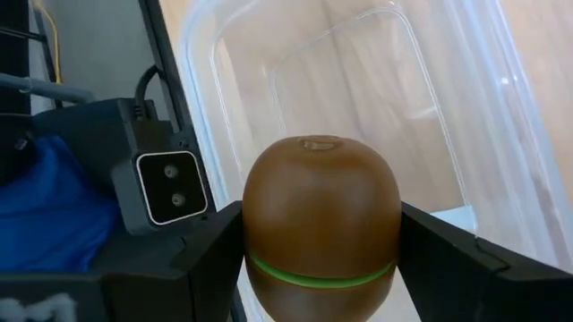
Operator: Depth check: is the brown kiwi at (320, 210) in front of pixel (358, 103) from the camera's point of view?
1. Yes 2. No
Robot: 1.
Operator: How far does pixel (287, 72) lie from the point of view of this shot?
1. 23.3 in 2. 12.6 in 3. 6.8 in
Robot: 3.
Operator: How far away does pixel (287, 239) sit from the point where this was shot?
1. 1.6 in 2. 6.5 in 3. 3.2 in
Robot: 3.
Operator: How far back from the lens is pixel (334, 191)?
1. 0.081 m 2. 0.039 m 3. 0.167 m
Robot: 1.
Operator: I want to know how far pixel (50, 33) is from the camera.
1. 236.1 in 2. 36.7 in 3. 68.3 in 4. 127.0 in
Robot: 3.
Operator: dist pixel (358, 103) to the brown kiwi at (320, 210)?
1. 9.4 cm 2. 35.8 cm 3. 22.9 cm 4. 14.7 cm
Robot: 1.
